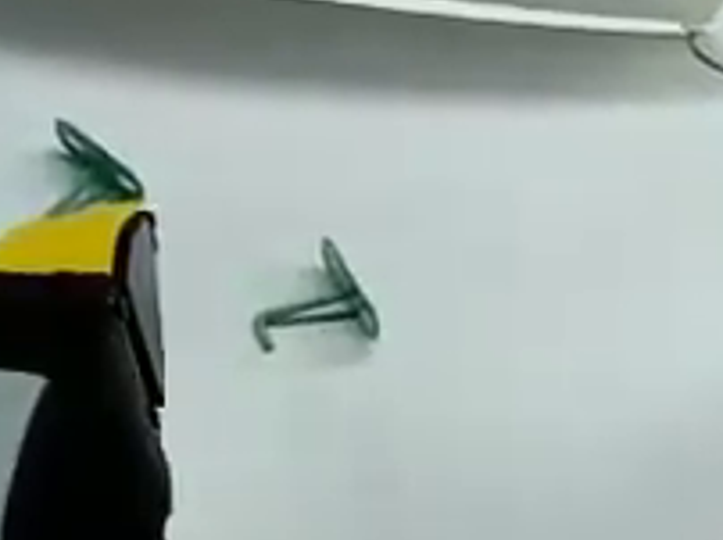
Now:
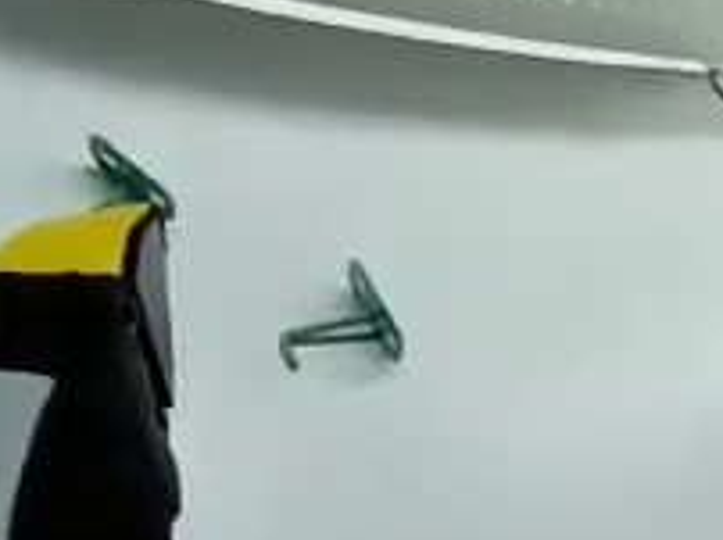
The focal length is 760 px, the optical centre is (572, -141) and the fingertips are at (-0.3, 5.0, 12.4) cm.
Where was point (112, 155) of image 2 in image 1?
[78, 138]
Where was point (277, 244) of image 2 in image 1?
[249, 225]
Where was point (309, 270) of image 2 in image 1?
[282, 249]
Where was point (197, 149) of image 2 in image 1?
[167, 130]
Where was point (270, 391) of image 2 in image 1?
[246, 374]
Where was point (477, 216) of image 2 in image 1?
[454, 188]
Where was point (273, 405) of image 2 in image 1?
[250, 389]
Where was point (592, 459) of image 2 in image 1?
[578, 437]
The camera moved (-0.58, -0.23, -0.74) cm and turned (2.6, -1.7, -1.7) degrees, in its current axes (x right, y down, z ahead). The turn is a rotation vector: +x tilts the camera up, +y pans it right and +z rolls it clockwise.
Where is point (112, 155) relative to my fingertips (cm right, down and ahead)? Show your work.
Match in image 1: (78, 138)
Lens distortion: too large to triangulate
Depth by eye ≈ 23.3 cm
Right of the camera ≈ -17.4 cm
Down from the camera ≈ 11.2 cm
From the fingertips = (right, down, depth) - fingertips = (-17.4, 11.2, 23.3) - (-0.3, 5.0, 12.4) = (-17.1, 6.2, 10.9) cm
Between the fingers? no
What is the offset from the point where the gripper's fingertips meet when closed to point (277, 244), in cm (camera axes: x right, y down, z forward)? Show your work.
Match in image 1: (249, 225)
Lens distortion: too large to triangulate
Depth by eye ≈ 26.2 cm
Right of the camera ≈ -11.9 cm
Down from the camera ≈ 15.6 cm
From the fingertips = (right, down, depth) - fingertips = (-11.9, 15.6, 26.2) - (-0.3, 5.0, 12.4) = (-11.6, 10.6, 13.8) cm
Between the fingers? no
